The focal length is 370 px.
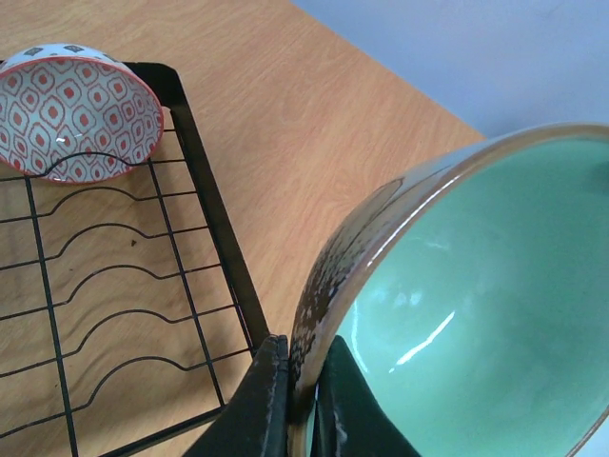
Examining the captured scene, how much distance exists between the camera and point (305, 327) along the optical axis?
0.081 m

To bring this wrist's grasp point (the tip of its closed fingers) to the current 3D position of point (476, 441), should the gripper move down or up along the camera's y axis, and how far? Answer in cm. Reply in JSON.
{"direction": "down", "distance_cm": 4.2}

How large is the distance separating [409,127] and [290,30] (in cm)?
21.4

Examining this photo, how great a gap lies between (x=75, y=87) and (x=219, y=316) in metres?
0.217

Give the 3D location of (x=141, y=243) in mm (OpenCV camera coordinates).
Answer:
(-136, 15, 315)

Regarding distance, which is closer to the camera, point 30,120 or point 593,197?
point 593,197

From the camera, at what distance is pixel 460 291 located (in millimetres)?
135

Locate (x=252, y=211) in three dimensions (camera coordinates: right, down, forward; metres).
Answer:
(-0.048, -0.014, 0.367)

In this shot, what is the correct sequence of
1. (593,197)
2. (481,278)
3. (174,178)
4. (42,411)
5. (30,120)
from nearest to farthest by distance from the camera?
(593,197) → (481,278) → (42,411) → (30,120) → (174,178)

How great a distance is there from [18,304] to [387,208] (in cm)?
29.5

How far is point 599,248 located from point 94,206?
13.26 inches

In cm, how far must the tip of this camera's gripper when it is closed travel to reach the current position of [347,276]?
3.5

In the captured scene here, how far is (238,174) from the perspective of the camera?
0.381 m

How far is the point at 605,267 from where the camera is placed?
117 mm

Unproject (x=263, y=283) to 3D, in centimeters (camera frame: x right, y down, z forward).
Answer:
(-3.5, 5.2, 33.8)

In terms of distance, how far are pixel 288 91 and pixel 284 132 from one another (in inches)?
2.69

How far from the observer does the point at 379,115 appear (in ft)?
1.650

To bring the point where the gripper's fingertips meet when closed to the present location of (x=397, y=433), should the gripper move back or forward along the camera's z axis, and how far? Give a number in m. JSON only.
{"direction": "back", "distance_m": 0.043}

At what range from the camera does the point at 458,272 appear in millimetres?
132

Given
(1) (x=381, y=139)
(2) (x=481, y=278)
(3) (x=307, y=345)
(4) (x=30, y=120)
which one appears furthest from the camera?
(1) (x=381, y=139)

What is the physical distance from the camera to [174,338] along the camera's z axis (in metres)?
0.291

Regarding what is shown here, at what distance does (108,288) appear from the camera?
291 mm

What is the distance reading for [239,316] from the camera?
11.30 inches

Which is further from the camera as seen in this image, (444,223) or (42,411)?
(42,411)

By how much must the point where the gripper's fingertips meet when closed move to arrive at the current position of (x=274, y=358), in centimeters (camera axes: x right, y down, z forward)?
(-0.6, -0.7, -1.9)

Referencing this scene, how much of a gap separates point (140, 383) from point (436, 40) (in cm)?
57.7

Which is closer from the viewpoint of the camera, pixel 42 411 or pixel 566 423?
pixel 566 423
